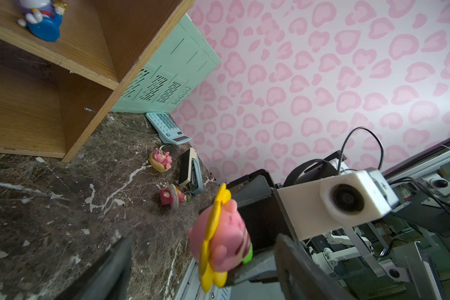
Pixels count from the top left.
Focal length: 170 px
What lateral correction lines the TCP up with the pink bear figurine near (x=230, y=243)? Close to 0.6 inches to the right.
